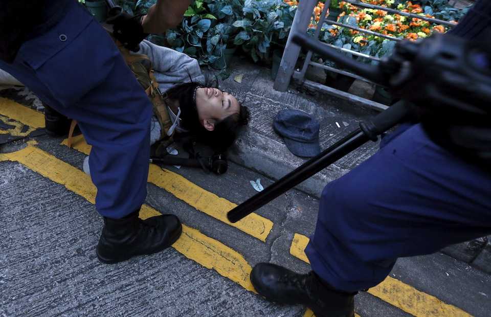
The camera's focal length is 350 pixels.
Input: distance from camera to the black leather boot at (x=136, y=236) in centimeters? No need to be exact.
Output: 110
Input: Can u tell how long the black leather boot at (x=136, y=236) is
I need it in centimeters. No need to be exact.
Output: 27
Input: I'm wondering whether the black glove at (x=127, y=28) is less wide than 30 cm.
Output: yes
